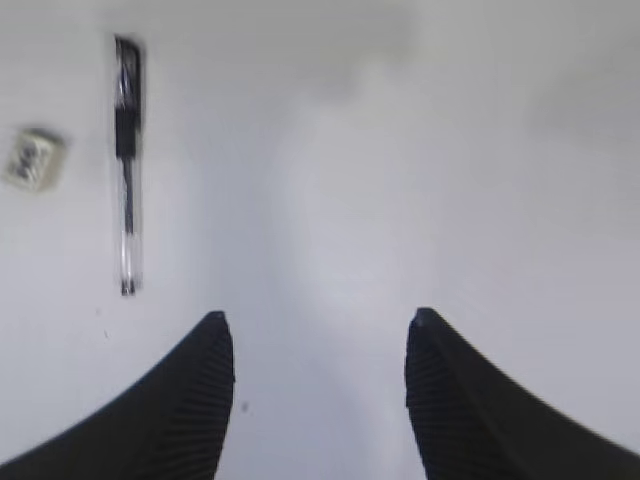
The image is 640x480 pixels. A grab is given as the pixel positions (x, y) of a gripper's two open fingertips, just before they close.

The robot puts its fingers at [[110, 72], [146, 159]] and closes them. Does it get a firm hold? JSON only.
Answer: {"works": false, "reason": "slips"}

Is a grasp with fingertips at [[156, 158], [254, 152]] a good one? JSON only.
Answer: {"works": false, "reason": "misses"}

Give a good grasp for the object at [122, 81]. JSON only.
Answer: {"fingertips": [[93, 109], [163, 112]]}

